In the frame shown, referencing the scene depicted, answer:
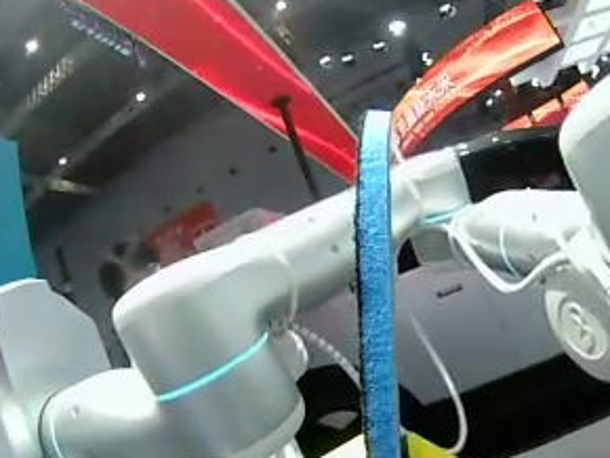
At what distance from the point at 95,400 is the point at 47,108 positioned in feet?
22.264

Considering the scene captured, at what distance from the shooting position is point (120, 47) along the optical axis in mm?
5362

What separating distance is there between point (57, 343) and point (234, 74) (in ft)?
19.847

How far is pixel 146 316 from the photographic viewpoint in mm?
359

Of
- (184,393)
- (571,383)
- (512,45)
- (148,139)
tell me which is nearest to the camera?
(184,393)

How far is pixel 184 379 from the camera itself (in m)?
0.350

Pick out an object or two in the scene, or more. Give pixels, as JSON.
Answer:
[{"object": "insole", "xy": [381, 402]}]

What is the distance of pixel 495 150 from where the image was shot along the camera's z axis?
245.1 centimetres

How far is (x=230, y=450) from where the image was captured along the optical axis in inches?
13.49

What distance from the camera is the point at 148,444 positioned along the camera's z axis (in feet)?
1.197

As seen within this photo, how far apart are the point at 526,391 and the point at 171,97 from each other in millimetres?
6165

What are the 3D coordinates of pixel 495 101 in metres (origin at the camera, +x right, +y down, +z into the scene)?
(2.709, -1.941, 5.959)

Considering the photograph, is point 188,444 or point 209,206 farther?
point 209,206

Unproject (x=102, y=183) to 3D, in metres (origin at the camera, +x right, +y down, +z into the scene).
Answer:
(-3.637, -0.861, 7.363)

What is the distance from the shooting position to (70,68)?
5327mm

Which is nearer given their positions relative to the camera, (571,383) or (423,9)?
(571,383)

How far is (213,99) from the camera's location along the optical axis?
22.307 ft

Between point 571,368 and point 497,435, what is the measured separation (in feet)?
2.035
